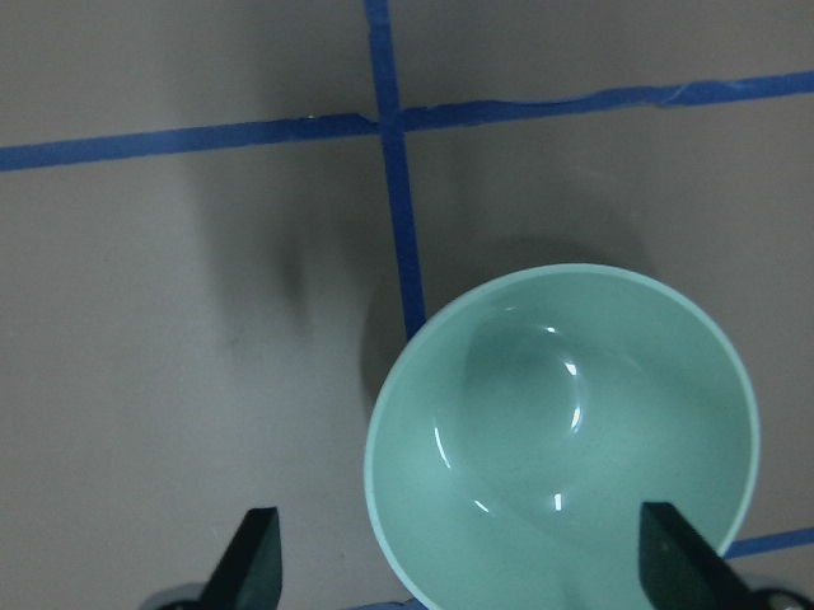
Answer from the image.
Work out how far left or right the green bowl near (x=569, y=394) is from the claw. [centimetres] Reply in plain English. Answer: Approximately 6 cm right.
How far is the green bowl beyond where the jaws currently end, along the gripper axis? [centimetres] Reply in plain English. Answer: Around 10 cm forward.
